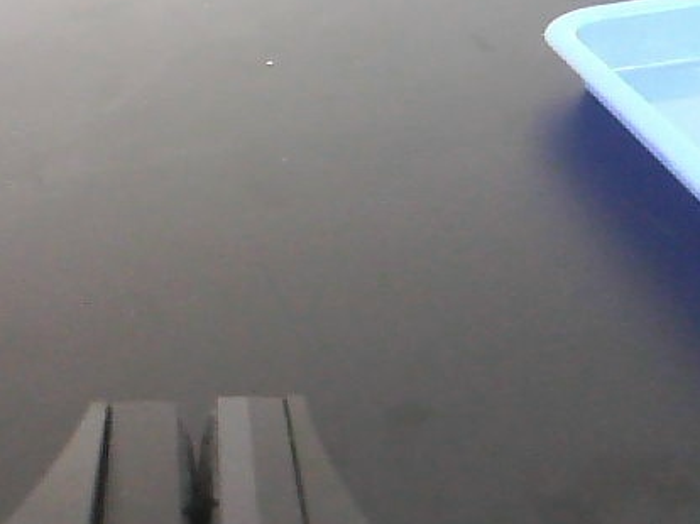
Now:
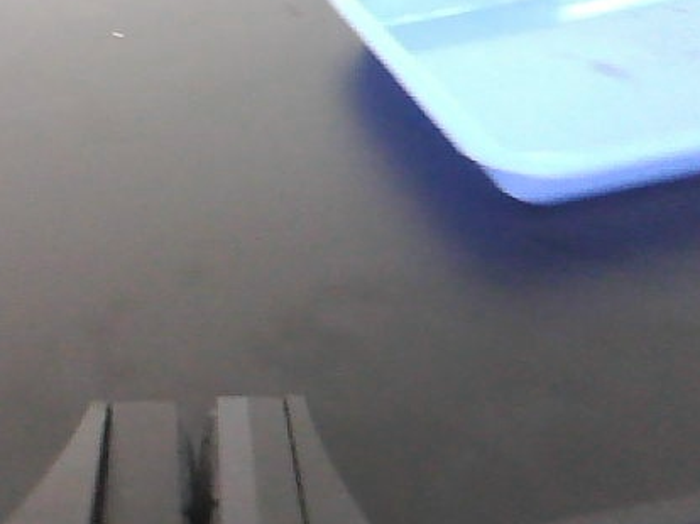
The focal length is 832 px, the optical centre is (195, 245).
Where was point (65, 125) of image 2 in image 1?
[218, 178]
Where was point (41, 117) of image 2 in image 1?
[188, 165]
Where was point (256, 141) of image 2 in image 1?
[462, 219]
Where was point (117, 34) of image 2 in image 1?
[268, 61]
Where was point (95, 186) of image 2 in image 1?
[264, 267]
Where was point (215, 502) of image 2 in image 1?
on the gripper
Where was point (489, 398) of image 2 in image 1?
out of view
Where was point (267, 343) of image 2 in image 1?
out of view
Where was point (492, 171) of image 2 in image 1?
out of view
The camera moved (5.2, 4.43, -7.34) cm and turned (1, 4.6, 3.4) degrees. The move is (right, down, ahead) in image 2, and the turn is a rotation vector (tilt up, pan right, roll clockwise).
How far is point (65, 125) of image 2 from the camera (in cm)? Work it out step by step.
Match in image 1: (218, 178)
Lens distortion: small
With the camera's turn undone = (218, 178) rotated by (-1, -4.6, -3.4) degrees = (148, 193)
Shift in x = 148 − 65 = 83 px
Pixels from centre = 148 − 195 = -47 px
Depth = (focal length × move right − pixels from centre × move ahead) ÷ shift = (832 × 5.2 − (-47) × (-7.34)) ÷ 83 = (4326.4 − 344.98) ÷ 83 = 3981.42 ÷ 83 = 48.0 cm
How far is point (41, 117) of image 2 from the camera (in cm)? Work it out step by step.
Match in image 1: (188, 165)
Lens distortion: small
With the camera's turn undone = (188, 165) rotated by (-1, -4.6, -3.4) degrees = (117, 182)
Shift in x = 117 − 41 = 76 px
Pixels from centre = 117 − 195 = -78 px
Depth = (focal length × move right − pixels from centre × move ahead) ÷ shift = (832 × 5.2 − (-78) × (-7.34)) ÷ 76 = (4326.4 − 572.52) ÷ 76 = 3753.88 ÷ 76 = 49.4 cm
